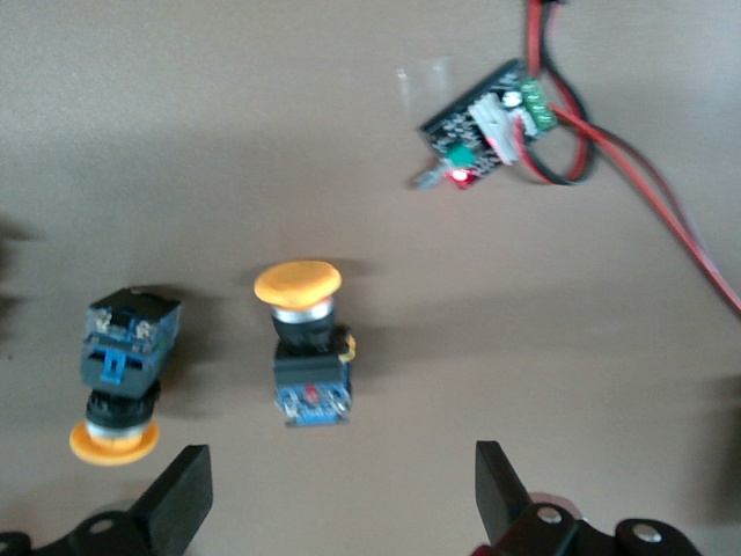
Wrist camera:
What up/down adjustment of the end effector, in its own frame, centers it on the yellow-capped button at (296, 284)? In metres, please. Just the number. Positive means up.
0.058
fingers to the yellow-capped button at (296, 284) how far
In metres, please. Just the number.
0.076
